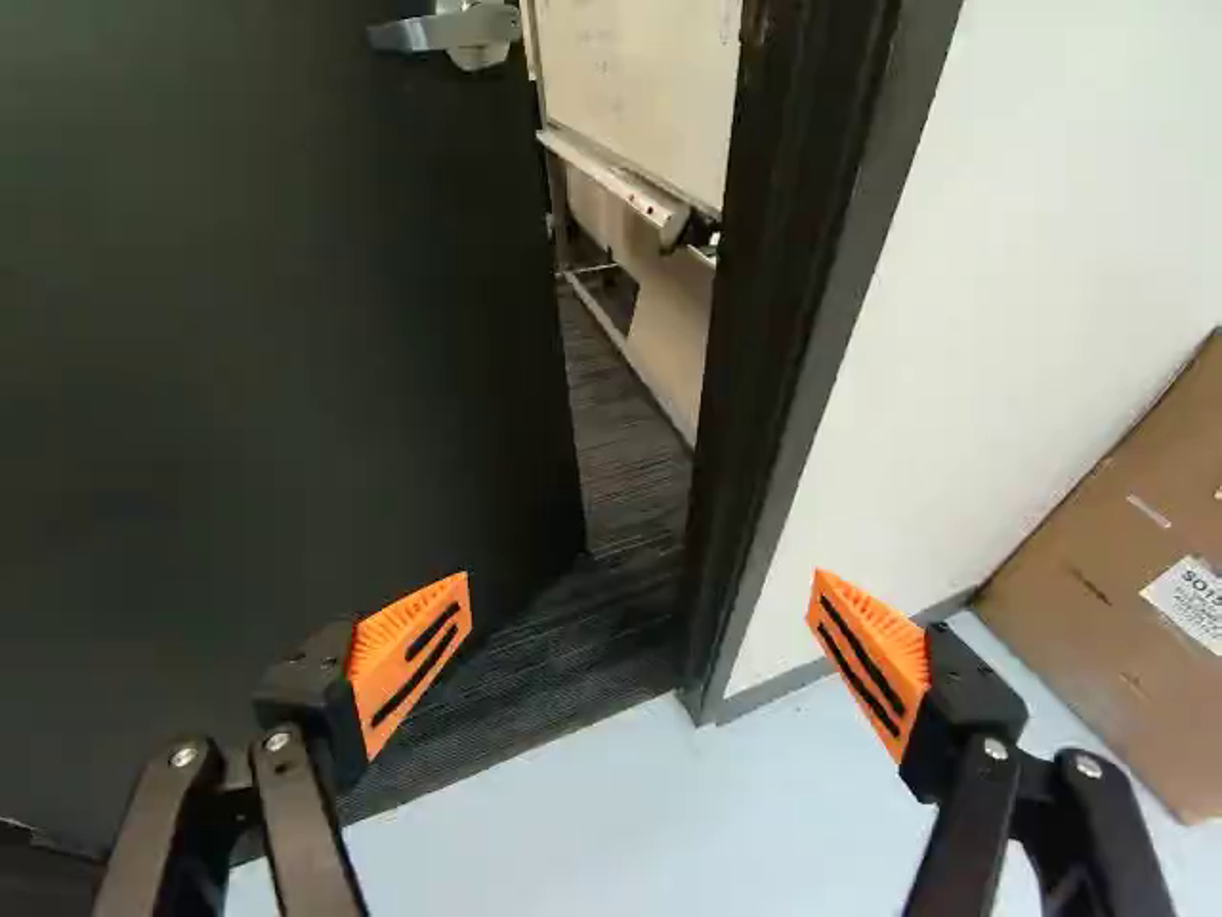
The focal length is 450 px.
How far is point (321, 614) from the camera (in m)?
0.681
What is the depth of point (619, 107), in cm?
117.7
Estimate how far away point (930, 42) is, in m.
0.211
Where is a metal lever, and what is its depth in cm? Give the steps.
Location: (449, 31)
Edges: (369, 36), (520, 36)
Size in pixels = 520 − 369 = 151 px
True size ≈ 14.3 cm
Depth = focal length × true size ÷ size in pixels = 450 × 14.3 ÷ 151 = 42.6 cm
